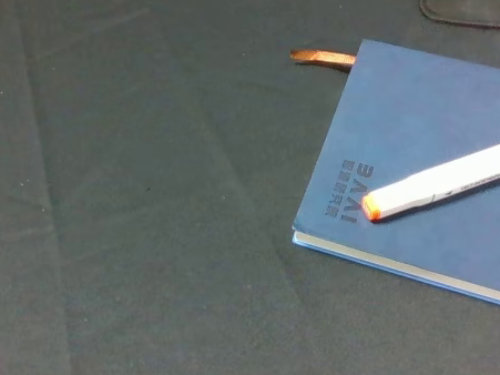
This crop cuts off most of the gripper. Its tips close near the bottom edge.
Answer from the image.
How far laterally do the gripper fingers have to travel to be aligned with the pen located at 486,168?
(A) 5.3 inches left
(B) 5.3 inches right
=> (B) 5.3 inches right
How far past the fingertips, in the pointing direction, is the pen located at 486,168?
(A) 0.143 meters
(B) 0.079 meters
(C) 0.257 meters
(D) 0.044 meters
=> (C) 0.257 meters
